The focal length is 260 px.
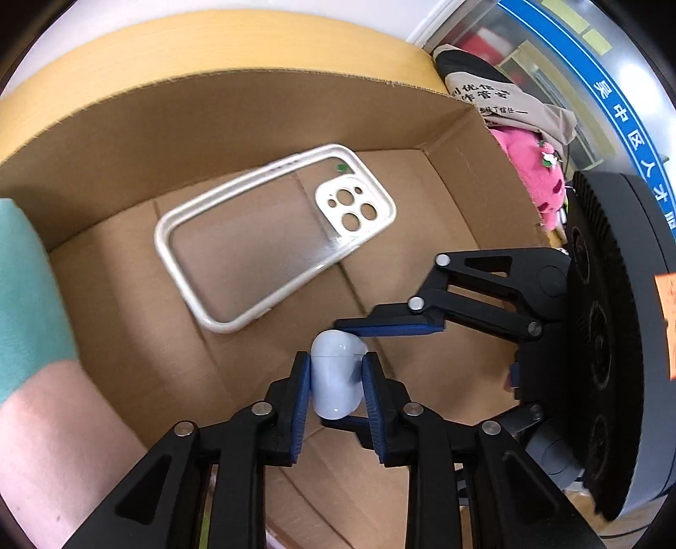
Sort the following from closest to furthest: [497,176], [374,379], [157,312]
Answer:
[374,379]
[157,312]
[497,176]

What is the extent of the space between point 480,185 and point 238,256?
230 mm

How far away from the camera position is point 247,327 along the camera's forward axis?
0.134 metres

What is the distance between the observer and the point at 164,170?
113 mm

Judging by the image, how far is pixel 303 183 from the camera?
0.543 ft

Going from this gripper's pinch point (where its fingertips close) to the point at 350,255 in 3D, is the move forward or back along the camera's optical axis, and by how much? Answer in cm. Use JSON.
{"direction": "forward", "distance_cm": 4.1}

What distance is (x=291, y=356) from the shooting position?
140mm

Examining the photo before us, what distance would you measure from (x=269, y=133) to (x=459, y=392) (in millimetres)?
234

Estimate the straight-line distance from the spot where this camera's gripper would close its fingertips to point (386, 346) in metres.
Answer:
0.050

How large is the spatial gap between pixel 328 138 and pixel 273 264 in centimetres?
10.6

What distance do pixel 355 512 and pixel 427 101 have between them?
1.014ft

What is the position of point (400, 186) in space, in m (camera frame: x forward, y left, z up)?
(0.214, -0.059, 0.095)

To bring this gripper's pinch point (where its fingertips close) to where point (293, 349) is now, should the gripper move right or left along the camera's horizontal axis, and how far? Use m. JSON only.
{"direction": "left", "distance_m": 0.023}

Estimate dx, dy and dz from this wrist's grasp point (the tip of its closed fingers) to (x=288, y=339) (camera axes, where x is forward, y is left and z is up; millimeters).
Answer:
(11, 25, 9)

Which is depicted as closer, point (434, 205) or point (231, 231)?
point (231, 231)

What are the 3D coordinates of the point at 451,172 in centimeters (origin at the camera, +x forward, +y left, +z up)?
(23.4, -12.4, 12.7)

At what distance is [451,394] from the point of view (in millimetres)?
181

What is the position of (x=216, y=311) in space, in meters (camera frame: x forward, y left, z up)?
(0.128, 0.062, -0.010)

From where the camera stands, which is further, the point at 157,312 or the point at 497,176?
the point at 497,176

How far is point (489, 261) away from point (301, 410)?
11.6 cm

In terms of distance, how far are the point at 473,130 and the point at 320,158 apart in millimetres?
159

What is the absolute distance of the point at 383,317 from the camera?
0.128 metres

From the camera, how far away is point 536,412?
0.077 meters

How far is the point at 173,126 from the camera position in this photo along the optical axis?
0.292 ft

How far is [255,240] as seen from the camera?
0.145 metres

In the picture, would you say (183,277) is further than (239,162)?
No

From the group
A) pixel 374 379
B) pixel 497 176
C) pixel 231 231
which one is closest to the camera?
pixel 374 379
